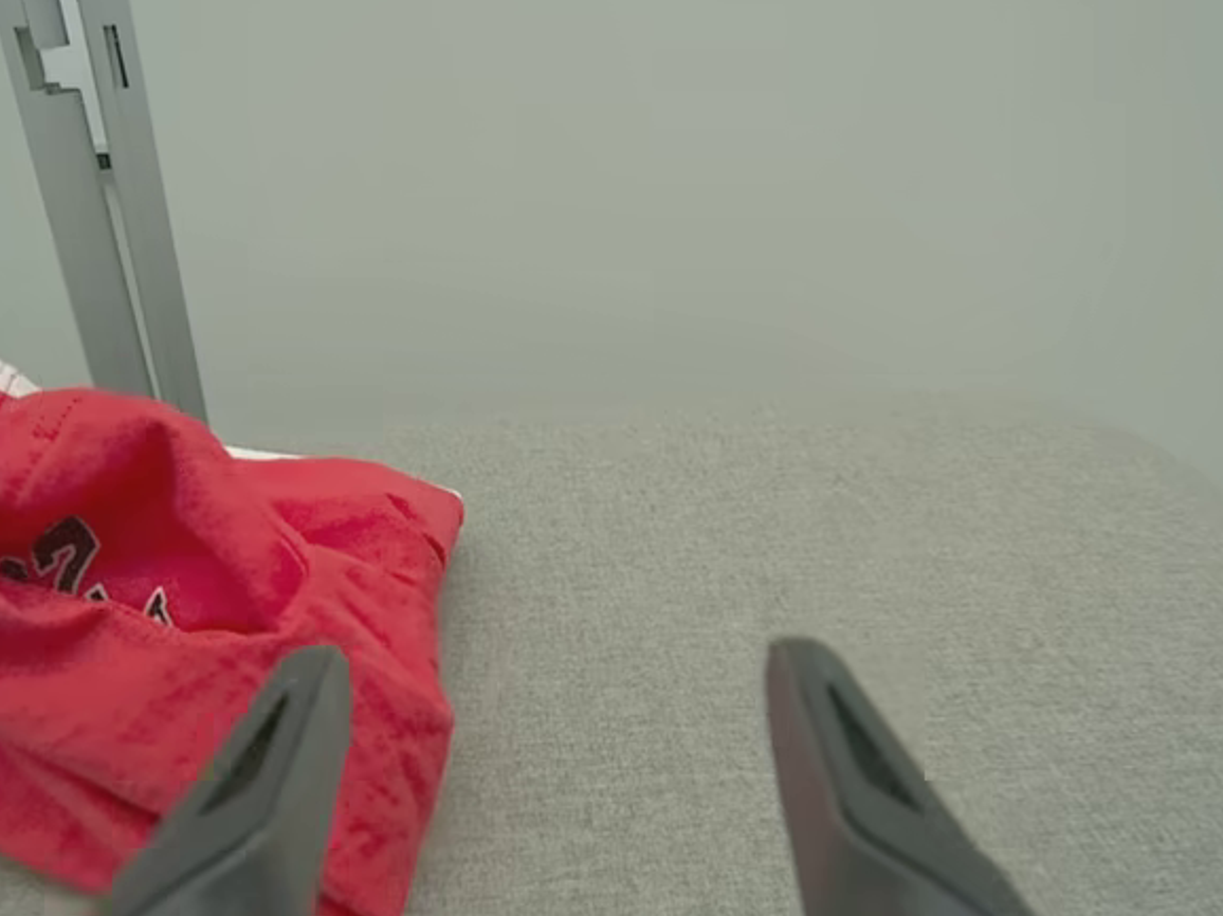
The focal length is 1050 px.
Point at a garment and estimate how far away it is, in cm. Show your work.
Pixel: (70, 570)
Edges: (50, 875), (180, 415)
Size in the image = √((180 - 50)² + (875 - 415)²) = 478 px
Actual size ≈ 10.3 cm
Depth = focal length × actual size / size in the image = 1050 × 10.3 / 478 = 22.6 cm
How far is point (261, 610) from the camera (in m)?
0.23
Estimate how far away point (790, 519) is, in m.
0.37
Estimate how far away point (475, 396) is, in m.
0.77
